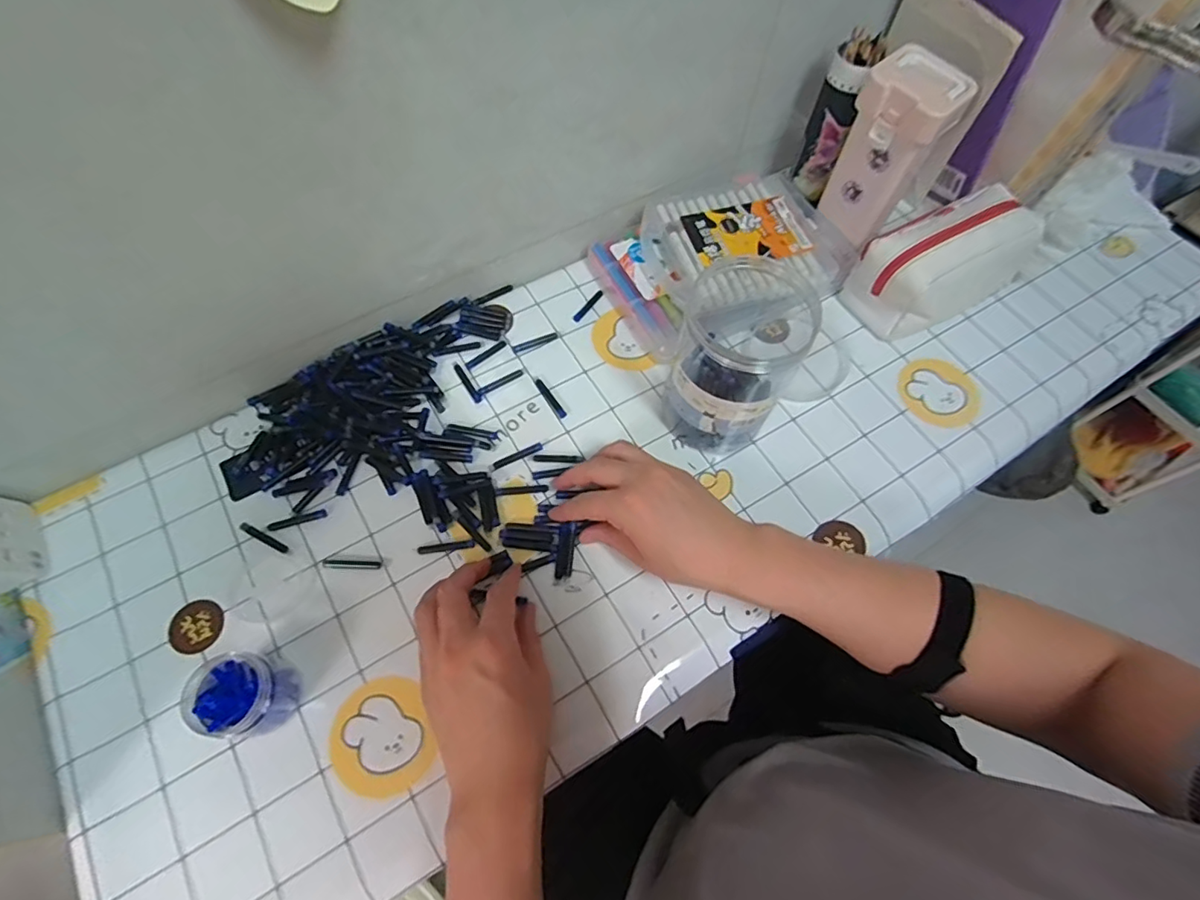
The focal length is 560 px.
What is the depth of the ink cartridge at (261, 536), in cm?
46.4
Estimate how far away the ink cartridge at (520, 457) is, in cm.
50.6
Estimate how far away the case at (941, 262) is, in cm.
57.2
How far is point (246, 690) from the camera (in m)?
0.365
